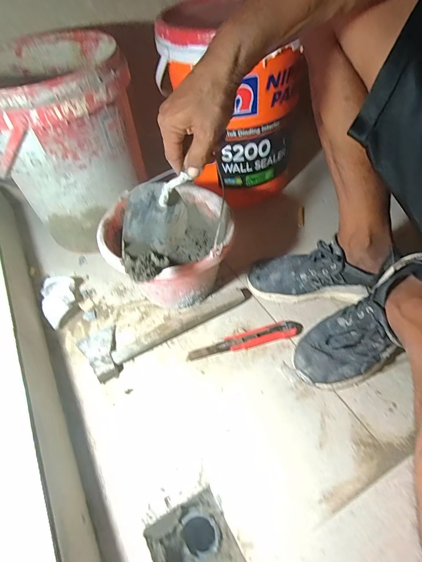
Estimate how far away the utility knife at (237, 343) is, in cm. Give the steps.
Opposite edges: (187, 354), (303, 325)
Real size across the line of sight ~ 21.8 cm
Apparent size = sqrt((303 - 187)**2 + (354 - 325)**2) = 120 px
Focal length ~ 330 px
Distance = focal length * real size / apparent size = 330 * 21.8 / 120 = 60.0 cm
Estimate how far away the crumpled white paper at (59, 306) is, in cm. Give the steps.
Opposite edges: (56, 276), (55, 330)
Real size across the line of sight ~ 10.9 cm
Apparent size = sqrt((56 - 55)**2 + (330 - 276)**2) = 54 px
Distance = focal length * real size / apparent size = 330 * 10.9 / 54 = 66.6 cm
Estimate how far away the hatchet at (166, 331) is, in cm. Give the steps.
Opposite edges: (95, 376), (246, 288)
Real size across the line of sight ~ 34.0 cm
Apparent size = sqrt((246 - 95)**2 + (376 - 288)**2) = 175 px
Distance = focal length * real size / apparent size = 330 * 34.0 / 175 = 64.1 cm
